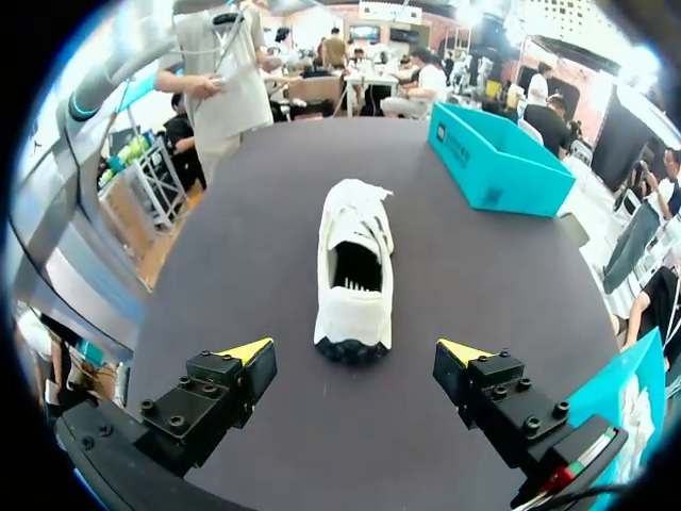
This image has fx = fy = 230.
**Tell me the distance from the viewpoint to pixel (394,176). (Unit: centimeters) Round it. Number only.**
48

